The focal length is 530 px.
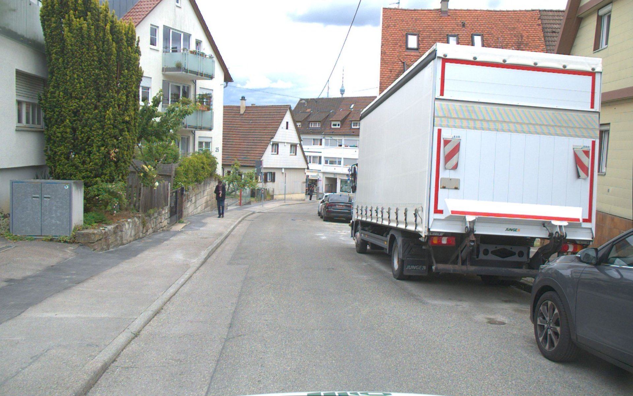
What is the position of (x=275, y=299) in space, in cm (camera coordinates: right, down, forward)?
(-68, 145, 773)

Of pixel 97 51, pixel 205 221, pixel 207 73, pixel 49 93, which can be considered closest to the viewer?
pixel 97 51

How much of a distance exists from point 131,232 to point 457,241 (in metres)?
8.72

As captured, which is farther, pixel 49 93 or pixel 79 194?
pixel 49 93

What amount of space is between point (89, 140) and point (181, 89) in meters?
18.5

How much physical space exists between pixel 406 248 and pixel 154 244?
7.03 meters

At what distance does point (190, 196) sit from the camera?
77.4 feet

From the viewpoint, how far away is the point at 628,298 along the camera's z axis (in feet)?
13.8

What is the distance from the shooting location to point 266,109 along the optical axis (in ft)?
198

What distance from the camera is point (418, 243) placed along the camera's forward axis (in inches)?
368

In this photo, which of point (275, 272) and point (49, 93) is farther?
point (49, 93)

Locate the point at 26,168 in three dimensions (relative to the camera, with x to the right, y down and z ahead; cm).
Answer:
(-671, -56, 1212)

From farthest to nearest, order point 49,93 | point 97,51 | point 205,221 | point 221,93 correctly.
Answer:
1. point 221,93
2. point 205,221
3. point 49,93
4. point 97,51

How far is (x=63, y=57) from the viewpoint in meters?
11.6

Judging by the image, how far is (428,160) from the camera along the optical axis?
7908 mm

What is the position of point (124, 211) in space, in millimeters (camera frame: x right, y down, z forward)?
(-5386, 426, 14570)

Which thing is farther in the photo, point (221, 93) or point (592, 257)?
point (221, 93)

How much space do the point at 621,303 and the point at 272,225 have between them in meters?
19.7

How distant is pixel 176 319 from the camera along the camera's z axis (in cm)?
641

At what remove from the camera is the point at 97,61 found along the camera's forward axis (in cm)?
1193

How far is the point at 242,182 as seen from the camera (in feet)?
172

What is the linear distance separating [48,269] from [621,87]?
39.8 ft

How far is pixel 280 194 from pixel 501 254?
51.2 m
